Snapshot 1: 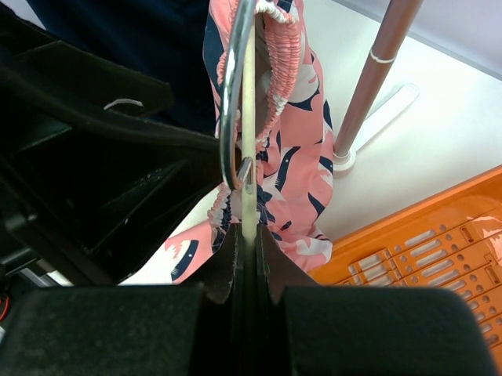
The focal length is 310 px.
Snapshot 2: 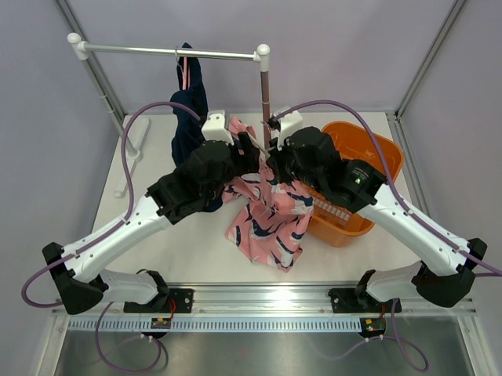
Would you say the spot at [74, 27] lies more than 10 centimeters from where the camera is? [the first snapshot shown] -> Yes
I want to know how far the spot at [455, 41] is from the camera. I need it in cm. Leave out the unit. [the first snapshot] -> 55.3
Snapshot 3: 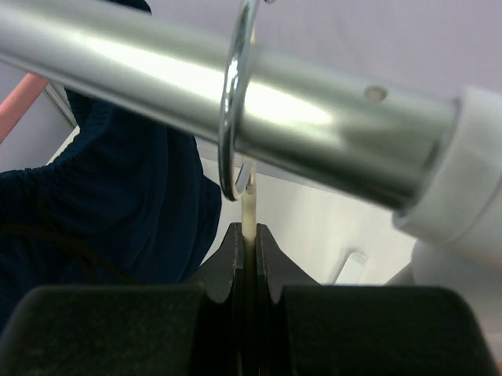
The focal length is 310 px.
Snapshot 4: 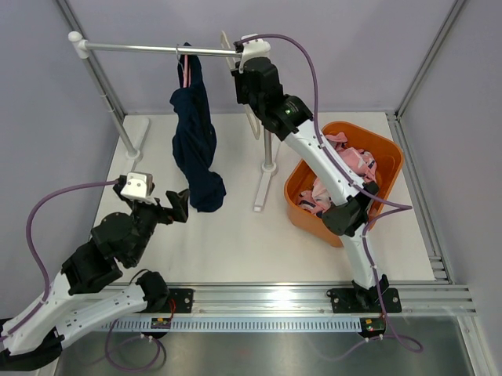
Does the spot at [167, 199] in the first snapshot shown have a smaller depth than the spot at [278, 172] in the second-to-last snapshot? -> Yes
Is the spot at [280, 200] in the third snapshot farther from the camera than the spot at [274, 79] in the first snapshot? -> Yes
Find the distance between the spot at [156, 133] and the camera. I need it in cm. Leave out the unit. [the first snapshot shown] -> 10.1
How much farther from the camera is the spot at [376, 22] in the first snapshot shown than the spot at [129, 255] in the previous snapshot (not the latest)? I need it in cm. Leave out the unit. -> 30.1
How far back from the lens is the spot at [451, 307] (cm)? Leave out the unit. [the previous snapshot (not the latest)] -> 3.3
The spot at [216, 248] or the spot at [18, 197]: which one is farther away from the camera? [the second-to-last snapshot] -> spot at [216, 248]
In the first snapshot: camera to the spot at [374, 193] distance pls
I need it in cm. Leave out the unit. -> 49.1
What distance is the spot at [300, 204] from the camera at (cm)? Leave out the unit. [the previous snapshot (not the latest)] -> 58.1
